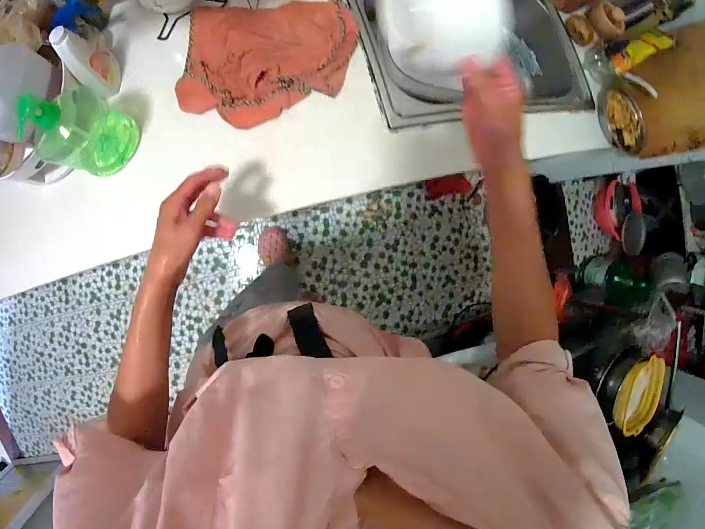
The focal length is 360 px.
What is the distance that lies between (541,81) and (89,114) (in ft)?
3.43

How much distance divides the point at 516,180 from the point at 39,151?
2.151 feet

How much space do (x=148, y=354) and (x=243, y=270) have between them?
106.9cm

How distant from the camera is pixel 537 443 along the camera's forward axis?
23.5 centimetres

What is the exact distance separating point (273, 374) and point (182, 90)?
1.657 ft

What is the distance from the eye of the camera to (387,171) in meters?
0.62

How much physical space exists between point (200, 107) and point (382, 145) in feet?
1.06

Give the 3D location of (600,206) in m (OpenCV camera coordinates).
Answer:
(1.351, -0.302, 1.594)

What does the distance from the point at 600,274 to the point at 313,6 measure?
1.63 m

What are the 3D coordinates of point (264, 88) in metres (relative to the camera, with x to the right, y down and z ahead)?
(-0.142, -0.295, 0.537)

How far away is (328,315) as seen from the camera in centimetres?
44.2

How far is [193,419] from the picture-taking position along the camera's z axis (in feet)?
0.76

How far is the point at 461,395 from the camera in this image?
28.7cm

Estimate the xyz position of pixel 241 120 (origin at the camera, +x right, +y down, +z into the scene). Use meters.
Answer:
(-0.181, -0.239, 0.544)

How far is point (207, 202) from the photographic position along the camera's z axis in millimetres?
360

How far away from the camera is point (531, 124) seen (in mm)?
1300

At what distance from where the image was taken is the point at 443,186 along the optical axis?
144.7cm

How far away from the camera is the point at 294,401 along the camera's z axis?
265mm
